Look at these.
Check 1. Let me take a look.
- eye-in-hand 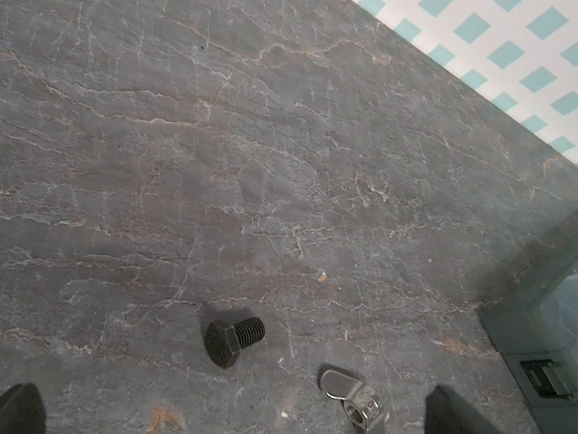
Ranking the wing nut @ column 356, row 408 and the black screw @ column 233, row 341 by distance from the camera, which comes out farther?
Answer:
The wing nut is farther.
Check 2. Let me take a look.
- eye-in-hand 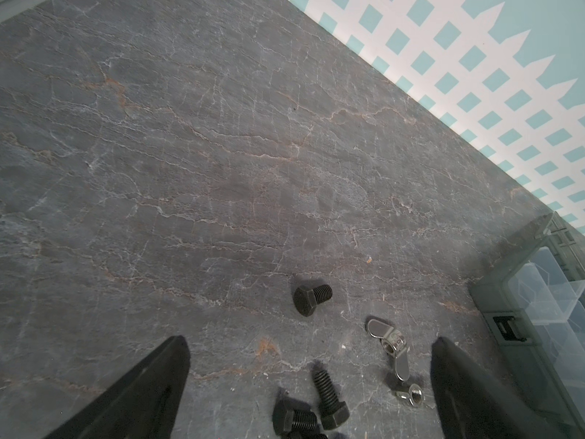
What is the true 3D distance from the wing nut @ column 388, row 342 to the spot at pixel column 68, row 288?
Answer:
I'd say 10.1 inches.
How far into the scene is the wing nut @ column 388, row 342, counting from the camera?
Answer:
That's 9.2 inches.
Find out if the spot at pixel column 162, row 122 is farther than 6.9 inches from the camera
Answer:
yes
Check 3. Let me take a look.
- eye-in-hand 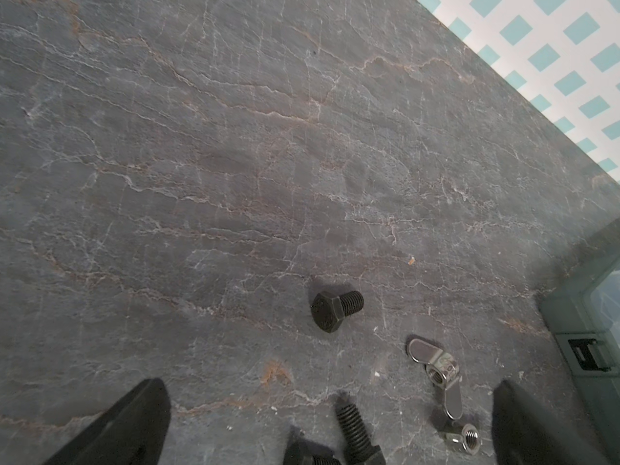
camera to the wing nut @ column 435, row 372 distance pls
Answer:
It's 9.6 inches away.
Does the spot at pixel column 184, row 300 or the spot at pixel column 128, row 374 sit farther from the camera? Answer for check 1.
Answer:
The spot at pixel column 184, row 300, it's more distant.
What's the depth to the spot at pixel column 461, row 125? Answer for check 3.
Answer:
Depth: 14.4 inches.
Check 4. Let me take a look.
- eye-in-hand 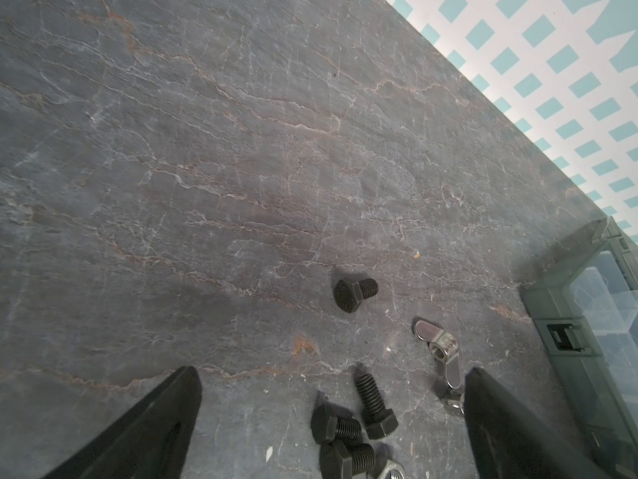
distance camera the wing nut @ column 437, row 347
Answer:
The depth is 8.9 inches.
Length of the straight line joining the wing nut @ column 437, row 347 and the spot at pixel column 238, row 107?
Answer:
I get 9.8 inches.
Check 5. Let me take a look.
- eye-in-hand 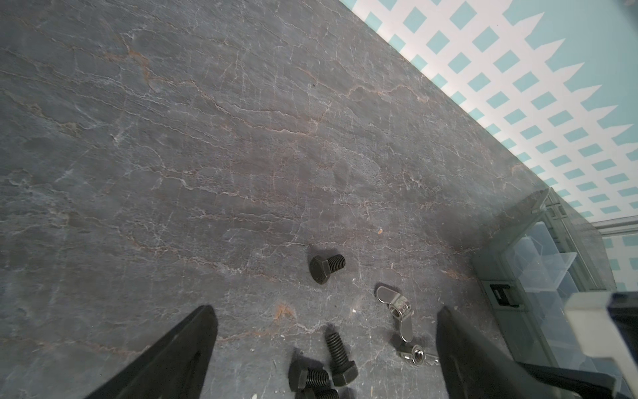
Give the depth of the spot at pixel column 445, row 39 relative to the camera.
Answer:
It's 16.5 inches away.
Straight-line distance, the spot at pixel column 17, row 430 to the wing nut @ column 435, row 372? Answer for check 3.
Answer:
Around 9.3 inches.
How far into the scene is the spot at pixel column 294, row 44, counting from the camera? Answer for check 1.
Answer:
It's 14.7 inches away.
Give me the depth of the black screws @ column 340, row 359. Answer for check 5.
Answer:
That's 7.6 inches.
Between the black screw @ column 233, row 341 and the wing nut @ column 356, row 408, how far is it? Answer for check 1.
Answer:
Best guess: 3.7 inches.
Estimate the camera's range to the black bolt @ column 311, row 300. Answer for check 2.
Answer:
It's roughly 8.3 inches from the lens.
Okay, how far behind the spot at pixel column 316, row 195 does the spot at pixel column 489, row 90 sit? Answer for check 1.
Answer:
10.7 inches, approximately.
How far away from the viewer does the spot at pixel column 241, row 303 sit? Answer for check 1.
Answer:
9.8 inches or so.
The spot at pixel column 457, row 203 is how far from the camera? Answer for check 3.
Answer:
Somewhere near 12.7 inches.
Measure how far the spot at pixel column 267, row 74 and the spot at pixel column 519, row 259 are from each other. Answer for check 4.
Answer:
~14.2 inches
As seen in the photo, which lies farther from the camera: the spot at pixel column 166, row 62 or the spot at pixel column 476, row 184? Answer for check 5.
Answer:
The spot at pixel column 476, row 184 is further.
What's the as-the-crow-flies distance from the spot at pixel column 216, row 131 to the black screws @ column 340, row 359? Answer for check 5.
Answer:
It's about 8.9 inches.
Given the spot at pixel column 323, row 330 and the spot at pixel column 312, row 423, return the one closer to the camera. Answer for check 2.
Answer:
The spot at pixel column 312, row 423 is the nearer one.
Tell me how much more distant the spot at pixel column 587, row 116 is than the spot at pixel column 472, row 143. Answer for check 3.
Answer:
By about 5.2 inches.
